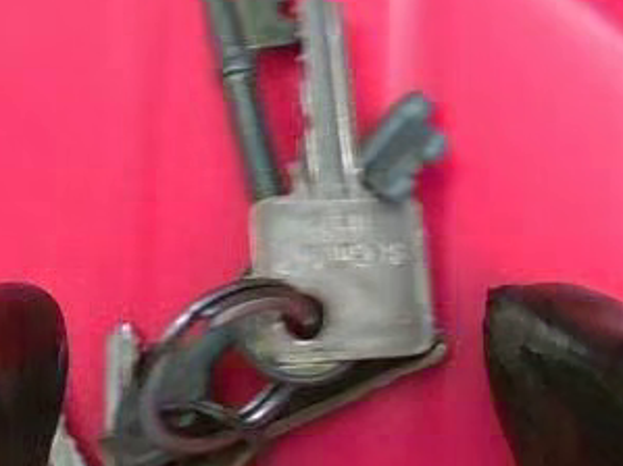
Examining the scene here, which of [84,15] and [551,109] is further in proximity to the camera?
[84,15]

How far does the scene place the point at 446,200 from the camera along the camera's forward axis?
10.8 centimetres

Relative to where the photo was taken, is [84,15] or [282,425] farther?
[84,15]

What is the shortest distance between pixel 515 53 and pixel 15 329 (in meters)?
0.068

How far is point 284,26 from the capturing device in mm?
116

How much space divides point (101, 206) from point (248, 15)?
37 millimetres

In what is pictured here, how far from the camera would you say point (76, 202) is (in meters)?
0.131

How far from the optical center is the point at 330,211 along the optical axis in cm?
10.5

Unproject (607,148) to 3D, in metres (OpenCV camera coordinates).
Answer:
(0.034, -0.010, 0.101)

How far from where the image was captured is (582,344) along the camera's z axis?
0.079m

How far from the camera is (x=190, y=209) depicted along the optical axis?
122mm

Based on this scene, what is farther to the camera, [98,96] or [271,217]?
[98,96]

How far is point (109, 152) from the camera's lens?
130 millimetres

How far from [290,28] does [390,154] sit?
24mm

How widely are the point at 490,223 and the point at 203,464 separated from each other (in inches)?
1.88

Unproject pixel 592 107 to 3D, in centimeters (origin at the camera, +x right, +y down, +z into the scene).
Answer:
(3.3, -1.5, 10.2)

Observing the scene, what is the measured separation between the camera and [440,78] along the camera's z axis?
0.110 m
